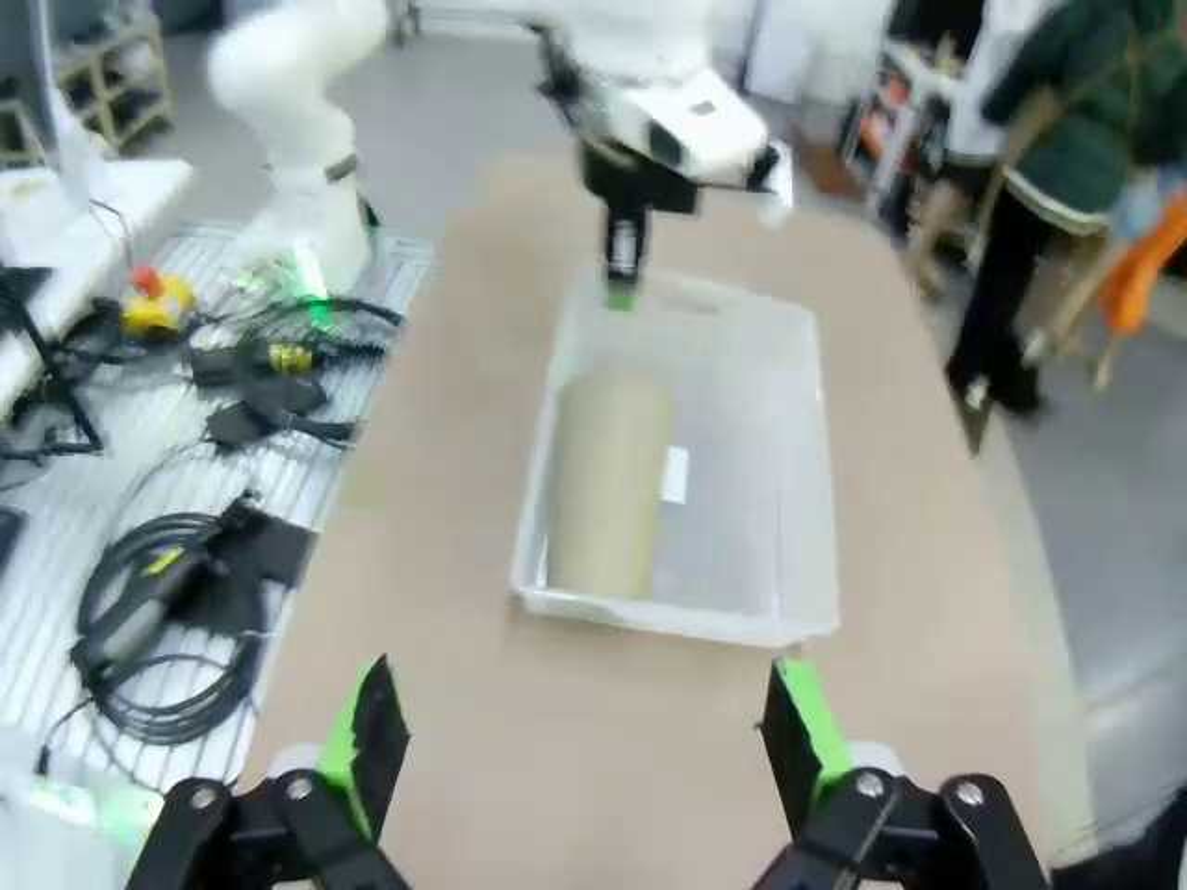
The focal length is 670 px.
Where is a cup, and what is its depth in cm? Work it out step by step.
Location: (612, 477)
Endpoints: (592, 593), (622, 378)
Size in the image = √((622 − 592)² + (593 − 378)²) = 217 px
Real size ≈ 14.7 cm
Depth = focal length × real size ÷ size in the image = 670 × 14.7 ÷ 217 = 45.4 cm
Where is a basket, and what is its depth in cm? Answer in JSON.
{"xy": [655, 609], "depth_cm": 40.4}
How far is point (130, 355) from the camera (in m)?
0.696
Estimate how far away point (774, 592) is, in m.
0.503
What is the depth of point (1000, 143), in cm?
155.8
